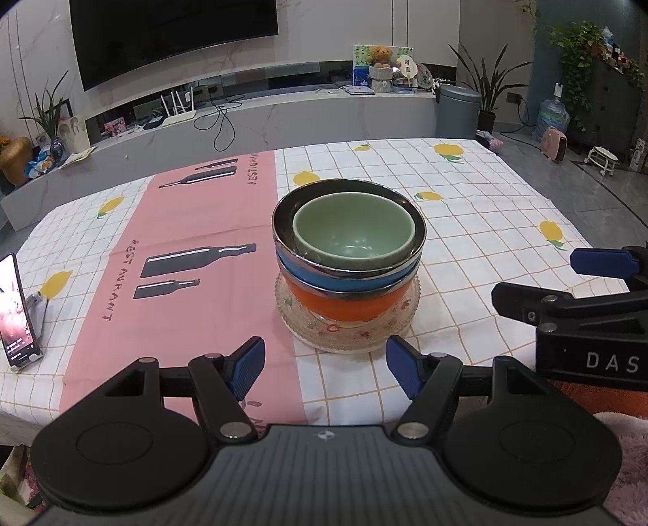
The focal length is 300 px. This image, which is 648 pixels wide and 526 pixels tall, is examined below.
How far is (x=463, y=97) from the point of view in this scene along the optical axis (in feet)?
4.288

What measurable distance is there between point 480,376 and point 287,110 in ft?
5.423

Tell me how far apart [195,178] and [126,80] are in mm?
1501

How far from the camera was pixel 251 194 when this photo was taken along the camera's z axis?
0.515m

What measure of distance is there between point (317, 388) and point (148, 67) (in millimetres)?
1943

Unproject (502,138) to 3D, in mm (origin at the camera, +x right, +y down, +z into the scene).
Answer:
(1360, -1008, 1861)

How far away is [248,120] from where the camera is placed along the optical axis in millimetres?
1447

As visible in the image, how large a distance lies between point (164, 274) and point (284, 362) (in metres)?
0.224

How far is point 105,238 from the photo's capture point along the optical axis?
460 mm

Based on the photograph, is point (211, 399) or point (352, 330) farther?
point (352, 330)

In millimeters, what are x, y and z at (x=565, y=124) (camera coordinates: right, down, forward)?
(1954, -1177, 1643)

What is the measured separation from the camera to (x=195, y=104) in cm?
147.5

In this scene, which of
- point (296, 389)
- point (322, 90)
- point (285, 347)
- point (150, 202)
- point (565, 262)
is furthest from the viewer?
point (322, 90)

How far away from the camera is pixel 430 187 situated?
1.675ft

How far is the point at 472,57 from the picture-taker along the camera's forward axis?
148.7 cm

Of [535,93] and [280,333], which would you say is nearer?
[280,333]

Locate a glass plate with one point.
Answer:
[346, 331]

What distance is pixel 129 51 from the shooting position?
1086 mm
